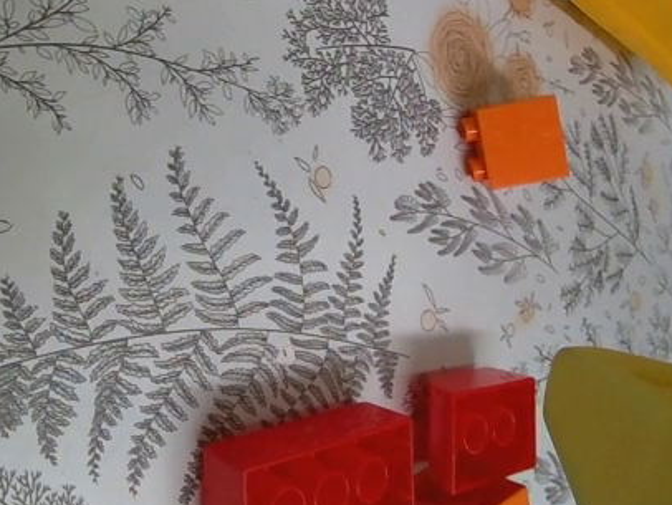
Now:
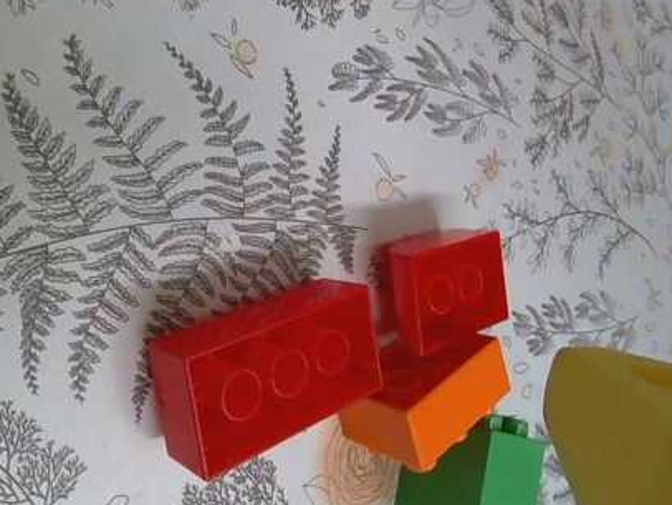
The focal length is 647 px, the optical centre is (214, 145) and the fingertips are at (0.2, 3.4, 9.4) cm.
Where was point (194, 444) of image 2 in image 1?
out of view
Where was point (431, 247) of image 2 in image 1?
[471, 386]
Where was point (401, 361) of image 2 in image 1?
[429, 494]
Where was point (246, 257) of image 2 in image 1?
[298, 371]
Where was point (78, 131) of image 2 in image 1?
[170, 236]
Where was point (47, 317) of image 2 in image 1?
[117, 408]
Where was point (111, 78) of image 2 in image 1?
[204, 190]
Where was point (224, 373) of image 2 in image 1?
[274, 489]
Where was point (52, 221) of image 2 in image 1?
[135, 317]
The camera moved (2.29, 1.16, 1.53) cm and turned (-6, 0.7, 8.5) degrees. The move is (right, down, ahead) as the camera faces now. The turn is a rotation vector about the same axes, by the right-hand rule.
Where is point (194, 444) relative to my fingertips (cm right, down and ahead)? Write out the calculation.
Same point in image 1: out of view, so can't triangulate
Estimated depth: about 15.5 cm
Right of the camera = (x - centre x) * depth / focal length = (194 - 214) * 15.5 / 647 = -0.5 cm
Down from the camera = (y - centre y) * depth / focal length = (444 - 145) * 15.5 / 647 = 7.2 cm
From the fingertips = (right, down, depth) - fingertips = (-0.5, 7.2, 15.5) - (0.2, 3.4, 9.4) = (-0.7, 3.8, 6.1) cm
Would the fingertips close on that exact spot? no
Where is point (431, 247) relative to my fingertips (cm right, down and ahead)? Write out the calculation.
Same point in image 1: (471, 386)
Lens distortion: small
With the camera's turn undone = (471, 386) rotated by (6, -0.7, -8.5) degrees = (481, 273)
Disparity in x = 481 - 431 = 50 px
Pixels from centre = 481 - 214 = 267 px
Depth = (focal length * move right - pixels from centre * move ahead) / disparity = (647 * 2.29 - 267 * 1.53) / 50 = (1481.63 - 408.51) / 50 = 1073.12 / 50 = 21.5 cm
Right of the camera = (x - centre x) * depth / focal length = (431 - 214) * 21.5 / 647 = 7.2 cm
Down from the camera = (y - centre y) * depth / focal length = (247 - 145) * 21.5 / 647 = 3.4 cm
From the fingertips = (right, down, depth) - fingertips = (7.2, 3.4, 21.5) - (0.2, 3.4, 9.4) = (7.0, 0.0, 12.1) cm
Would the fingertips close on that exact spot? no
